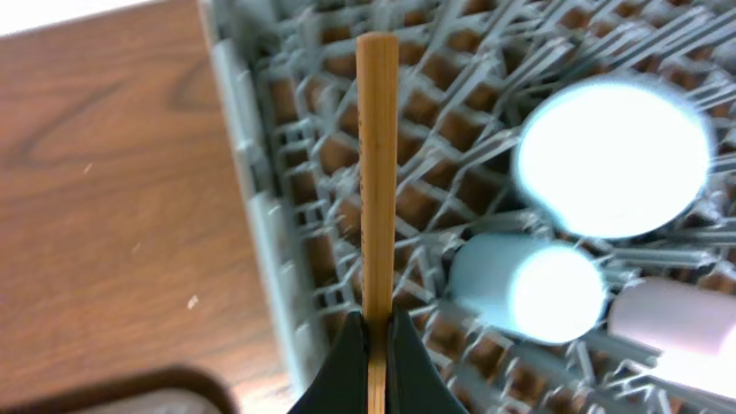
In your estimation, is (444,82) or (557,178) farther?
(444,82)

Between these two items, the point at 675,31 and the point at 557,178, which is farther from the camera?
the point at 675,31

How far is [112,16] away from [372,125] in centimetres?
36.2

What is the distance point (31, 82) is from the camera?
1.011 feet

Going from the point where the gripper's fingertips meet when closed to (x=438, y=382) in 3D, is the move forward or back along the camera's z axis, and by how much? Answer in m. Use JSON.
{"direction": "back", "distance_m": 0.035}

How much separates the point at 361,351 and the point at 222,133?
287 mm

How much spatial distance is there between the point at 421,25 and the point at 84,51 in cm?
28.8

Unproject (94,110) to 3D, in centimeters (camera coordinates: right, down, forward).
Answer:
(-22.7, -7.9, 31.0)

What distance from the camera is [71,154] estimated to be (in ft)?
1.003

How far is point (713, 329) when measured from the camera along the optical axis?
0.228 m

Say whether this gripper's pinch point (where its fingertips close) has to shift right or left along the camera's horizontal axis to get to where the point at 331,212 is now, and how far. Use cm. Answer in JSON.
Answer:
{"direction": "left", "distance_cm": 2.6}

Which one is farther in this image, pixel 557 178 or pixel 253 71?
pixel 253 71

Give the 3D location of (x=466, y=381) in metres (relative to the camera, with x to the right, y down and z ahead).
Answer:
(0.073, 0.126, 0.266)

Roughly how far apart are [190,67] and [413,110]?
0.643 ft

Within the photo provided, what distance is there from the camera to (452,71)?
0.320m

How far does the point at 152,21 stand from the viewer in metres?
0.321

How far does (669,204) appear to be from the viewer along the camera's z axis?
0.756ft

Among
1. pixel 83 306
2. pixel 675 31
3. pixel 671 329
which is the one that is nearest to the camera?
pixel 671 329

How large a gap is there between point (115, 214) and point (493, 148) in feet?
0.988

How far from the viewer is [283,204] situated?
27.0cm

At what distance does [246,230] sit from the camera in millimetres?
311

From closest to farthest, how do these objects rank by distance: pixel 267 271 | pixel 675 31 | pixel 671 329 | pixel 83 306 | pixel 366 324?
pixel 366 324 → pixel 267 271 → pixel 671 329 → pixel 83 306 → pixel 675 31

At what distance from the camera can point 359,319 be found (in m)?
0.087

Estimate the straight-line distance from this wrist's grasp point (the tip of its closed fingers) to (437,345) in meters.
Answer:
0.240

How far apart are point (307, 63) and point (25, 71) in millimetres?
236

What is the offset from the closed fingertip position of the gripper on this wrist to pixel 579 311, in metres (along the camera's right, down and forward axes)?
(0.122, 0.025, 0.116)

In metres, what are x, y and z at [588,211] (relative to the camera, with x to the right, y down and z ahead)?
(0.146, 0.004, 0.243)
